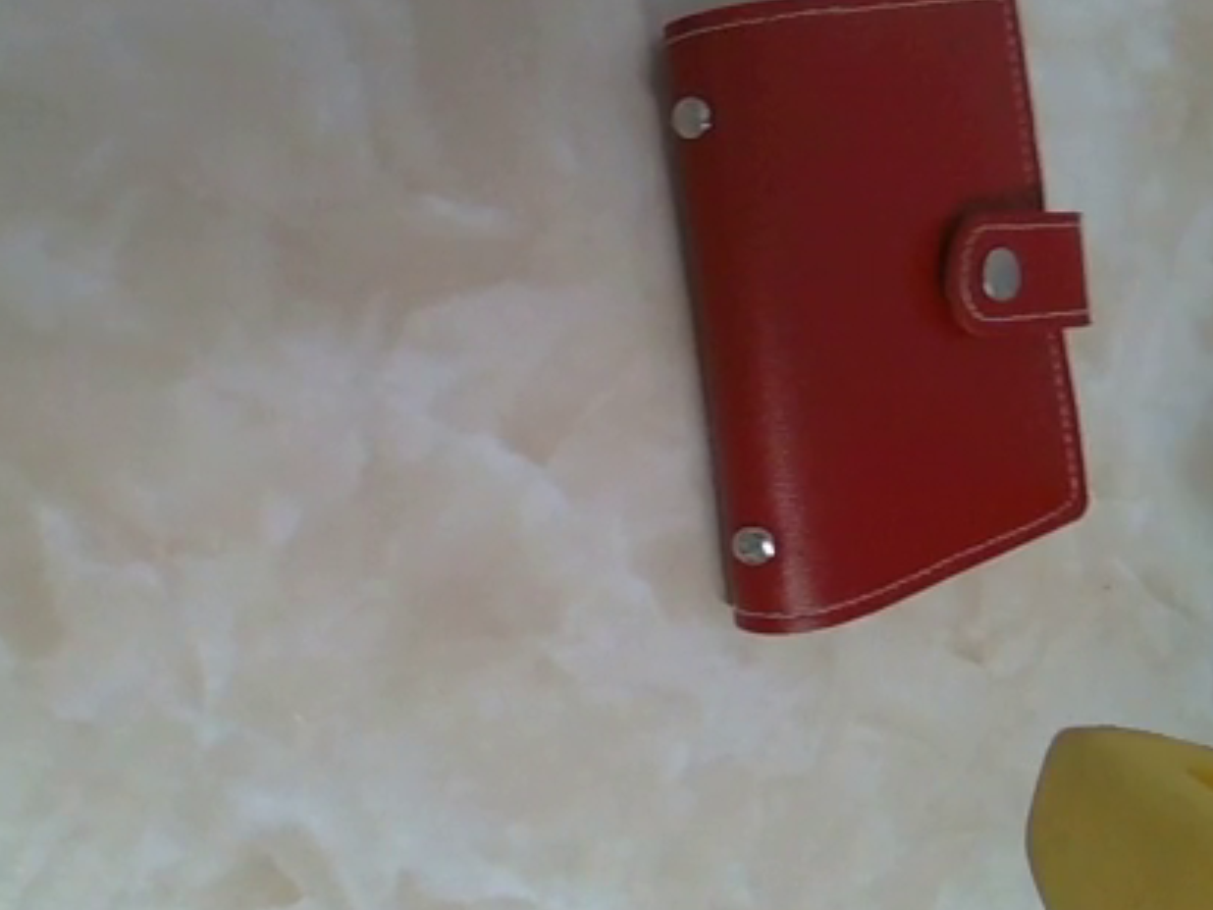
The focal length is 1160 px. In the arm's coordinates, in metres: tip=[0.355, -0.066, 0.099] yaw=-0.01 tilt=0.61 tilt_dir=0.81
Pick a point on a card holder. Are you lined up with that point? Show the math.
Card holder: at (872, 301)
Spot straight below the gripper: (206, 573)
Offset right in the image ≈ 0.109 m
Offset up in the image ≈ 0.041 m
Image right, in the arm's axes = (cos(yaw), sin(yaw)) = (cos(-0.01), sin(-0.01)) = (1.000, -0.010)
Image up, in the arm's axes = (-sin(yaw), cos(yaw)) = (0.010, 1.000)
Move = offset right · image right + offset up · image up = 0.109 · (1.000, -0.010) + 0.041 · (0.010, 1.000) = (0.109, 0.040) m
New position = tip + move = (0.355, -0.066) + (0.109, 0.040) = (0.464, -0.026) m
Length of the move = √(0.109² + 0.040²) = 0.116 m
Lined up (within 0.02 m)? 0.116 ≥ 0.02, so no
